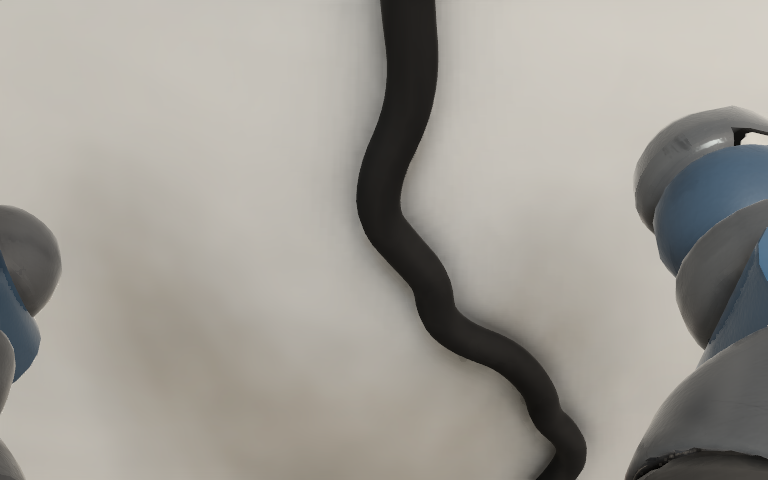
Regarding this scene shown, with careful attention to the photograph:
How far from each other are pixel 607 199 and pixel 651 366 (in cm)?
8.5

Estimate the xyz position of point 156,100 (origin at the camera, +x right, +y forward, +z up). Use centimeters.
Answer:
(-5.7, 17.1, 3.5)

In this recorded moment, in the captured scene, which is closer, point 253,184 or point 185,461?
point 253,184

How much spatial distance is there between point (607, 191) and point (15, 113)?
15.8 centimetres

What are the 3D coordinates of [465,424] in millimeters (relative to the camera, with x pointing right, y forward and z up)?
(32, 270, -72)

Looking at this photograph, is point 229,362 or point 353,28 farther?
point 229,362

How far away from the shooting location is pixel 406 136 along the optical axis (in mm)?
166

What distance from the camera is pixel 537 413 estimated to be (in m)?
0.25

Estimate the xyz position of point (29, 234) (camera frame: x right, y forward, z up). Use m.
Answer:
(-0.059, 0.114, 0.001)

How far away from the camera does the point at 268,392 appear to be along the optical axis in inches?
9.91

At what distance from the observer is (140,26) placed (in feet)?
0.52

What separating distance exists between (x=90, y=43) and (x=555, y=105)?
114mm

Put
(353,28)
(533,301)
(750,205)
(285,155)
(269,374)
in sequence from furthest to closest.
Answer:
(269,374), (533,301), (285,155), (353,28), (750,205)

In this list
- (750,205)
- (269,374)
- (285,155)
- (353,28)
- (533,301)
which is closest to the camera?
(750,205)

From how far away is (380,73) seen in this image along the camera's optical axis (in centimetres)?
16.8

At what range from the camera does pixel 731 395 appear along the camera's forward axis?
2.59 inches

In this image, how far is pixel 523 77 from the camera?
0.558 feet

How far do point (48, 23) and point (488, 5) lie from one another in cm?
10.1

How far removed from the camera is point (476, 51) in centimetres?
16.5

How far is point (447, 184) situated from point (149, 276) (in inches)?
3.76

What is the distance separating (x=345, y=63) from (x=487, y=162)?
48mm

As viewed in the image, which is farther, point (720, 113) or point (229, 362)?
point (229, 362)

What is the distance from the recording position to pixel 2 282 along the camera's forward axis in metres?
0.11
